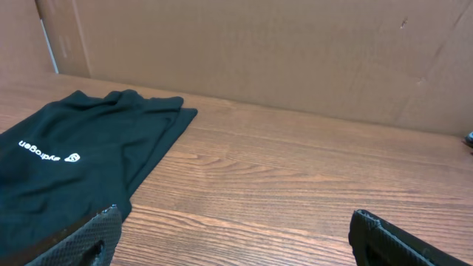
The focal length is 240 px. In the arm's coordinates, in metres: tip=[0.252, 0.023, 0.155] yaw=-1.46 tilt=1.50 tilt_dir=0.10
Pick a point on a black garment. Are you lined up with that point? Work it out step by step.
Black garment: pixel (83, 151)
Spot straight below the gripper: below the image
Offset right in the image ≈ -0.211 m
Offset up in the image ≈ 0.233 m
Image right, in the arm's axes = (cos(yaw), sin(yaw)) = (cos(-1.46), sin(-1.46)) = (0.111, -0.994)
Image up, in the arm's axes = (-sin(yaw), cos(yaw)) = (0.994, 0.111)
Move = offset right × image right + offset up × image up = -0.211 × (0.111, -0.994) + 0.233 × (0.994, 0.111) = (0.208, 0.236) m
Goal = tip + move = (0.252, 0.023) + (0.208, 0.236) = (0.460, 0.259) m
Length of the move = √(0.208² + 0.236²) = 0.315 m
Lined up (within 0.02 m)? 0.315 ≥ 0.02, so no
